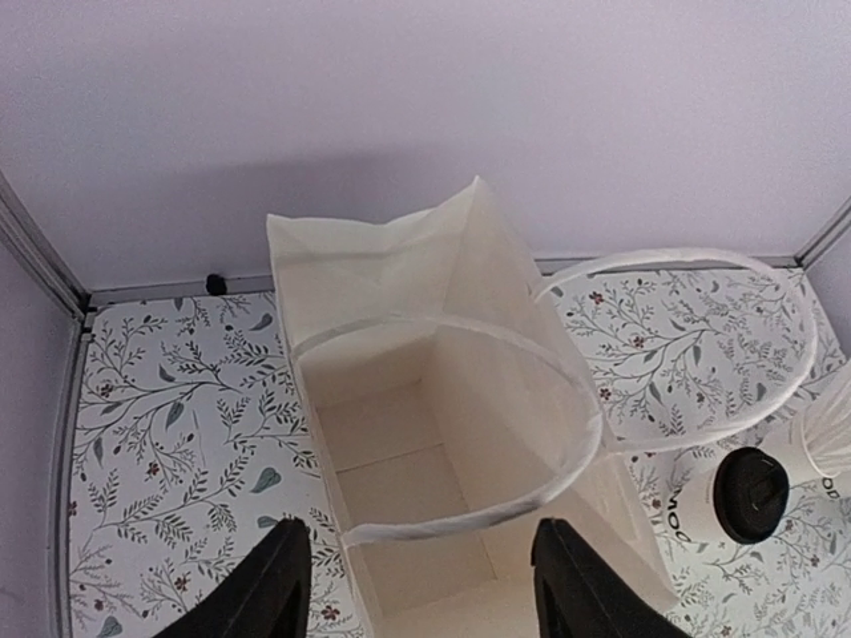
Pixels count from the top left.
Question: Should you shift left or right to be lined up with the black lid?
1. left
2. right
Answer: 2

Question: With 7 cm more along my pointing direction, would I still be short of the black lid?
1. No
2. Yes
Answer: 2

